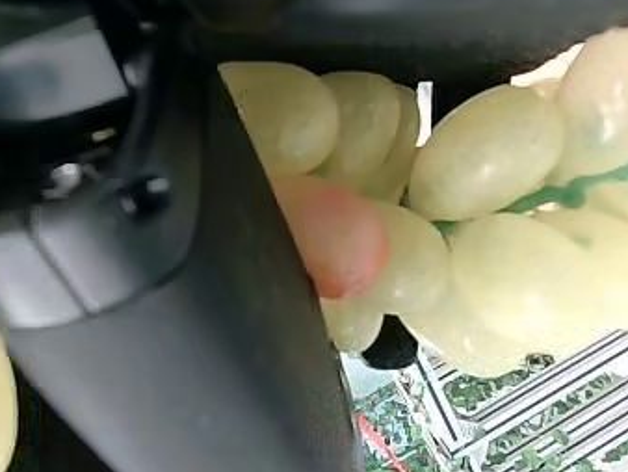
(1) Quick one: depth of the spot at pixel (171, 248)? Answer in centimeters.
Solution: About 5.6 cm.
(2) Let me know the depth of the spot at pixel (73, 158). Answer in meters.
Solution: It's 0.054 m away.
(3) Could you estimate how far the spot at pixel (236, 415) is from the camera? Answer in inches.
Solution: It's about 2.8 in away.
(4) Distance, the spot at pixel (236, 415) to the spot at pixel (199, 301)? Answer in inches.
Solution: 0.7 in or so.
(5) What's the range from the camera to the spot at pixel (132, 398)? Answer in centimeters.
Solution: Depth: 6.4 cm.
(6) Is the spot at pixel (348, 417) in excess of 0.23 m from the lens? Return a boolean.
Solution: False
